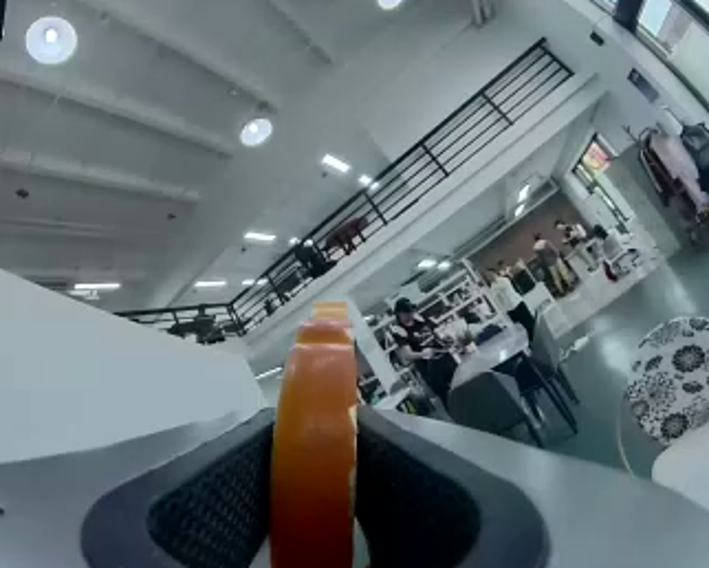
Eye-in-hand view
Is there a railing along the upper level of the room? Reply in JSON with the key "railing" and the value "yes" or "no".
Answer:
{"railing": "yes"}
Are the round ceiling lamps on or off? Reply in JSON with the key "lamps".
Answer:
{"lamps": "on"}
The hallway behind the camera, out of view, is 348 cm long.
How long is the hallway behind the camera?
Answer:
The hallway behind the camera is 348 cm long.
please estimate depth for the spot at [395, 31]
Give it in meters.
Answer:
Approx. 4.69m.
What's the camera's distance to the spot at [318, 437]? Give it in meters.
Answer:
Approx. 0.09m.
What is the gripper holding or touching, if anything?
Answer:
The gripper is holding an orange object with a curved, smooth surface between its black fingers.
